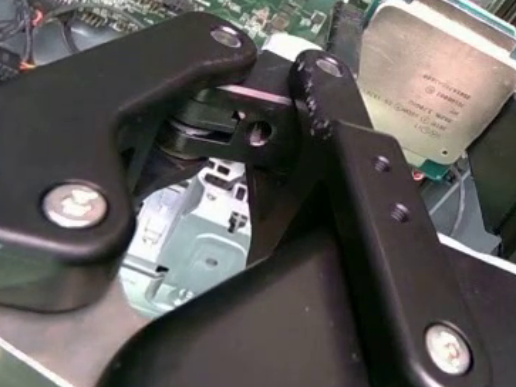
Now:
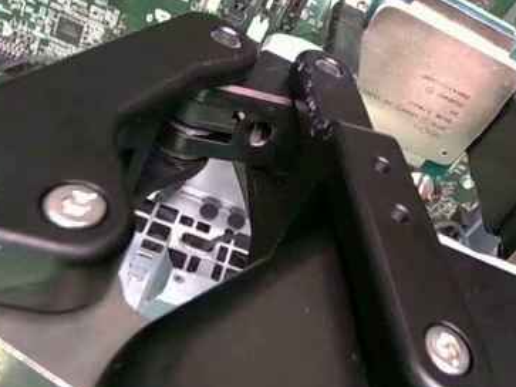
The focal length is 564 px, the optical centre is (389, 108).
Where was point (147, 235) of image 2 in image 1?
hidden
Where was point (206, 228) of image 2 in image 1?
[226, 171]
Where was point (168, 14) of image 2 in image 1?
out of view
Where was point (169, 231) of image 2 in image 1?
hidden
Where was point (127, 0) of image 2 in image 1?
out of view
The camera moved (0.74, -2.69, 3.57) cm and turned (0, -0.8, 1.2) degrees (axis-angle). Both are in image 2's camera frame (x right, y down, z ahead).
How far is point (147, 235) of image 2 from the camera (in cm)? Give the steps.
Same point in image 1: hidden, so can't triangulate
Depth ≈ 30.2 cm
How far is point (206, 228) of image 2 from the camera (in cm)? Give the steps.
Same point in image 1: (226, 171)
Lens distortion: small
Without the rotation = (226, 171) rotated by (0, 0.8, -1.2) degrees = (236, 174)
Disparity in y = 174 - 228 = -54 px
Pixels from centre = 174 - 108 = 66 px
Depth = (focal length · move down - pixels from centre · move ahead) / disparity = (564 · (-2.69) - 66 · 3.57) / (-54) = (-1517.16 - 235.62) / (-54) = -1752.78 / (-54) = 32.5 cm
